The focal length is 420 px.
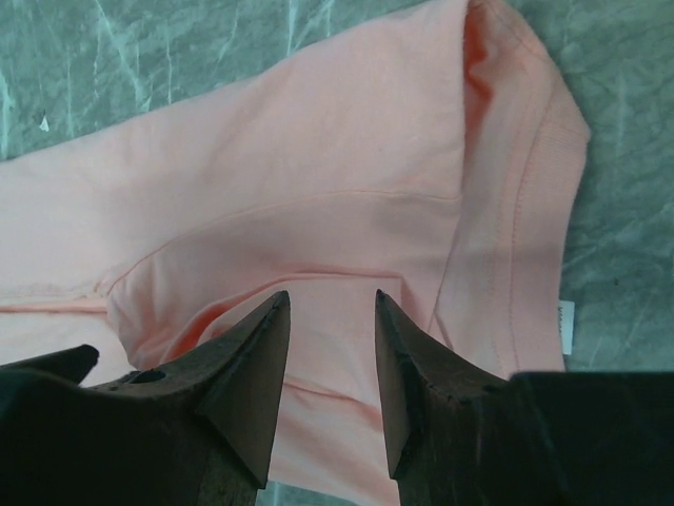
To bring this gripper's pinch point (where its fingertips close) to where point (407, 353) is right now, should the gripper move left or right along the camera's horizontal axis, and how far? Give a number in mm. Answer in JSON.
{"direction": "right", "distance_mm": 19}

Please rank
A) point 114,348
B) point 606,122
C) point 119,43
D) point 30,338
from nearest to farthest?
point 606,122, point 119,43, point 114,348, point 30,338

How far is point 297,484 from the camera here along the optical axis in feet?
0.845

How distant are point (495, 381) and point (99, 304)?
0.294 meters

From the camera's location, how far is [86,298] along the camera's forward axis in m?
0.292

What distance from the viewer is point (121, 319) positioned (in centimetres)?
25.8

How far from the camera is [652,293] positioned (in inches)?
6.31

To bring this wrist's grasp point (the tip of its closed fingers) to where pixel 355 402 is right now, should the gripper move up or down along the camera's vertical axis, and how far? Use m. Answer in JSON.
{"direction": "down", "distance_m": 0.060}

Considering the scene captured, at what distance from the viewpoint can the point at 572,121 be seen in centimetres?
15.5

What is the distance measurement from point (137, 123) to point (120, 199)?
5.0cm

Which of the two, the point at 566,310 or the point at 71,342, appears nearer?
the point at 566,310

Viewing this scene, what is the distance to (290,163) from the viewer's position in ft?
0.678

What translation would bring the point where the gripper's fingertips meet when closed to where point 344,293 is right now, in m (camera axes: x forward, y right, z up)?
(0.054, 0.005, -0.002)

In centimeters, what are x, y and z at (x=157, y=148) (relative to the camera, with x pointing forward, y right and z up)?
(23.8, -10.9, 5.9)

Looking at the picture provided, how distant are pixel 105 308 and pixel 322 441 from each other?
17.6cm

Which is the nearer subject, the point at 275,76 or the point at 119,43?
the point at 275,76

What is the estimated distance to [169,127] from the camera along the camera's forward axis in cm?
23.2

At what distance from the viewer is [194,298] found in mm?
254

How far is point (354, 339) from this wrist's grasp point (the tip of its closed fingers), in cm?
6.0

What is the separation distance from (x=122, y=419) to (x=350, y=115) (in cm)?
15.8

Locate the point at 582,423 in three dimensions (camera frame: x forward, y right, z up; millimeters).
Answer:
(31, 18, -13)

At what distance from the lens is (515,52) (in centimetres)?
15.9

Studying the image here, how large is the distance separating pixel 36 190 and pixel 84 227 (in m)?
0.054

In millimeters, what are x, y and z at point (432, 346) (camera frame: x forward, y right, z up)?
(94, 20, -22)

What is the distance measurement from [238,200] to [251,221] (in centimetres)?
1.9

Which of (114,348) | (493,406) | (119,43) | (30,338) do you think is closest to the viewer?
(493,406)

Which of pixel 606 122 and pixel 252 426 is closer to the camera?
pixel 252 426
